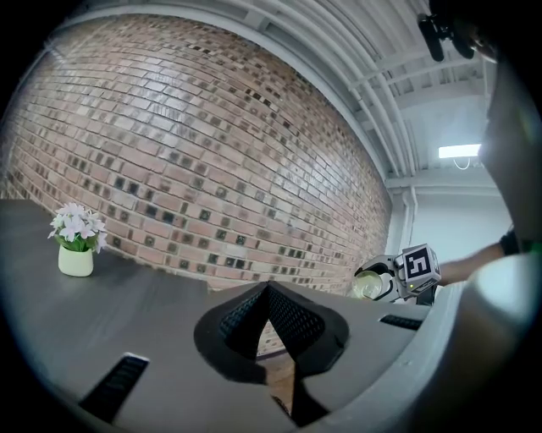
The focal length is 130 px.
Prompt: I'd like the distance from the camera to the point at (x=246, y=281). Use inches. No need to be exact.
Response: Somewhere near 25 inches.

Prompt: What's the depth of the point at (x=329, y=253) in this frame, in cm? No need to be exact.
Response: Estimated at 98 centimeters.

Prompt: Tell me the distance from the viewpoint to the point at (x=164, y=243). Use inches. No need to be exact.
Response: The camera is 17 inches from the point at (x=164, y=243).

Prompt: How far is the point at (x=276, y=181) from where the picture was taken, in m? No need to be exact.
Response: Looks like 0.68 meters.

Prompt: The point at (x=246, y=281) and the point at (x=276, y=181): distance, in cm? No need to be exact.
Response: That's roughly 57 centimeters.

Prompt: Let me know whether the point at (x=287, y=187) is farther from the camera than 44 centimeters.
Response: yep

